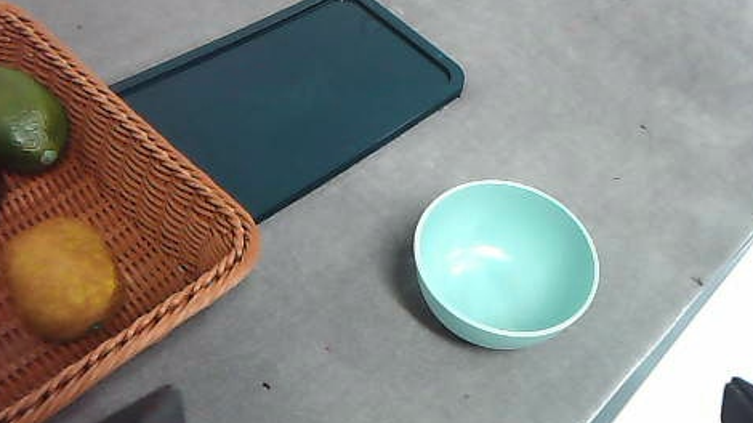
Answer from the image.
**Question:** If the green fruit @ <0, 104> were moved across to the opposite side of the gripper, which way would it go in the image, left or right?
A) left
B) right
**Answer:** B)

**Question:** If the camera pans right, does the wicker basket @ <181, 241> leave the frame later or earlier than whatever is at the centre right now?
A) earlier
B) later
**Answer:** A)

